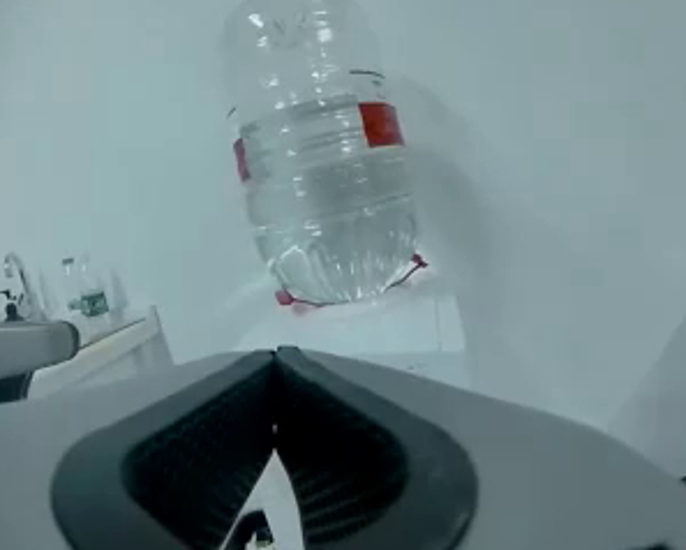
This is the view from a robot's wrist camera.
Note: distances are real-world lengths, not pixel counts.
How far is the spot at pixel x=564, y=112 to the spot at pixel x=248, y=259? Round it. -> I'd say 73 cm.
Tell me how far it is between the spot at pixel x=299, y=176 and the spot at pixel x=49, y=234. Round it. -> Around 105 cm, point to point.
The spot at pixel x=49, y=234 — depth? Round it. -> About 92 cm from the camera.
